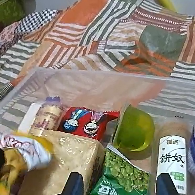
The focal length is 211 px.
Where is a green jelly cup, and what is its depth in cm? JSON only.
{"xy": [135, 130], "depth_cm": 16.8}
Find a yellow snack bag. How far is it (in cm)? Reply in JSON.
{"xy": [23, 155], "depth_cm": 12.0}
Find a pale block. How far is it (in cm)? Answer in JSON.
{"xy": [63, 162], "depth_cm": 13.5}
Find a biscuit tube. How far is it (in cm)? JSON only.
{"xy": [171, 162], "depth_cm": 14.1}
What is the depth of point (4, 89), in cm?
26.5
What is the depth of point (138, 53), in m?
0.373
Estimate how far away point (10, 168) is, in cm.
11.2
